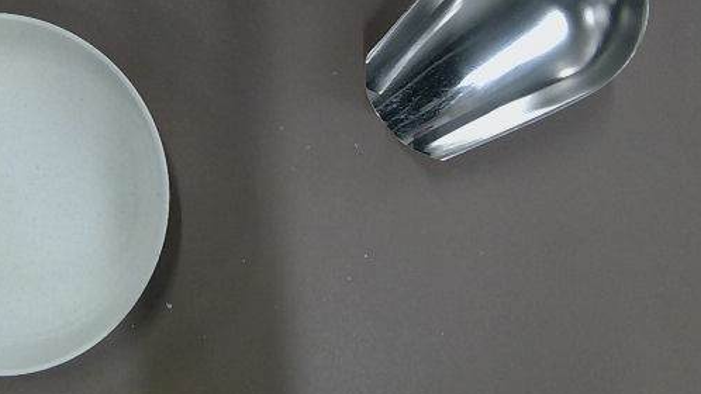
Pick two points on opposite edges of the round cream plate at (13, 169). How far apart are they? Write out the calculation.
Actual size ≈ 20.2 cm
Opposite edges: (13, 16), (13, 373)
Apparent size = 373 - 16 = 357 px
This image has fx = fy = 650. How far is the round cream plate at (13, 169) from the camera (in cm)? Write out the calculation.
Distance from the camera = focal length × actual size / apparent size = 650 × 20.2 / 357 = 36.8 cm
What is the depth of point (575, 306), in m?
0.365
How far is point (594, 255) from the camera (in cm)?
36.3
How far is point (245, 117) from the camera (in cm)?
36.8
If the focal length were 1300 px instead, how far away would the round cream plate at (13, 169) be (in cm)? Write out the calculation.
Distance from the camera = focal length × actual size / apparent size = 1300 × 20.2 / 357 = 73.6 cm
